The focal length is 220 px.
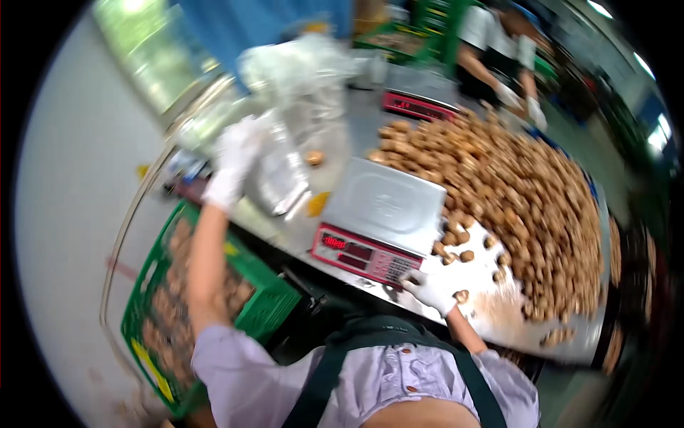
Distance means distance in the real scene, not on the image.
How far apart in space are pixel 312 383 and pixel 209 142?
455mm

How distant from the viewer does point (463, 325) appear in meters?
0.37

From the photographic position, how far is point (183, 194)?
774mm

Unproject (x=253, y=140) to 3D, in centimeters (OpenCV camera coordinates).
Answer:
(-18.1, -14.9, 36.7)

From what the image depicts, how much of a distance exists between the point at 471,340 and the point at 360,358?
0.882ft

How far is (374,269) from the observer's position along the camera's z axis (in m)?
0.58

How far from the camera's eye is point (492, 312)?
0.54m

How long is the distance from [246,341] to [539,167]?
0.88 metres

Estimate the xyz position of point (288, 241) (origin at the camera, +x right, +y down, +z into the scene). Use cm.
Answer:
(-19.1, 6.9, 65.8)

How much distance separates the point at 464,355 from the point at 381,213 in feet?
1.29

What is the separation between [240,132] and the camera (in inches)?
13.75

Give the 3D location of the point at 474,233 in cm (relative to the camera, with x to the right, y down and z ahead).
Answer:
(39.9, 4.6, 62.2)

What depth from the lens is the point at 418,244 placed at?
0.55 metres

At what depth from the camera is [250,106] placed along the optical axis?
1.587 feet

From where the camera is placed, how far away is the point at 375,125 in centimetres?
87.3

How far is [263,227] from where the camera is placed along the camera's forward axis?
0.68 m

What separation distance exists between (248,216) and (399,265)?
520 mm

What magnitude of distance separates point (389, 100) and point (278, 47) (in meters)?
0.53
